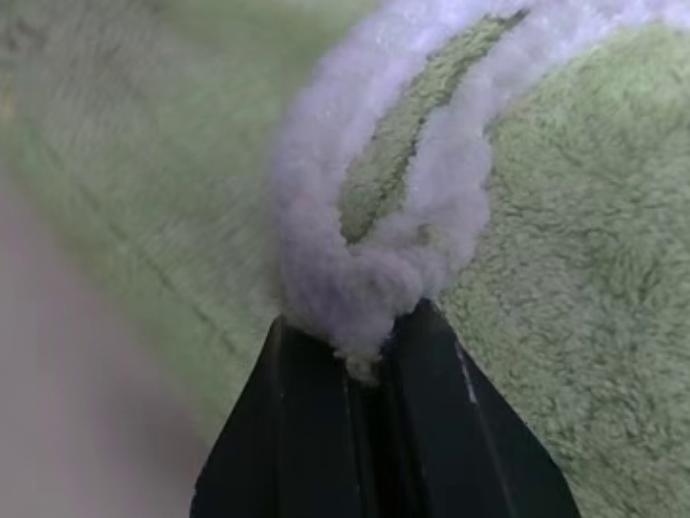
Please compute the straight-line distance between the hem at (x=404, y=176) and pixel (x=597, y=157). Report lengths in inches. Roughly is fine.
1 in

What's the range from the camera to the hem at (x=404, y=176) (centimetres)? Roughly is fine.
11 cm

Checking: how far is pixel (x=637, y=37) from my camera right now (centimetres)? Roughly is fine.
12 cm

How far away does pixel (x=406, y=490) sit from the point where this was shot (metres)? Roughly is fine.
0.07 m

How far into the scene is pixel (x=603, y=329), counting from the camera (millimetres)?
97 mm

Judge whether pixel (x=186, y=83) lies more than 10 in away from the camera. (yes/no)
no

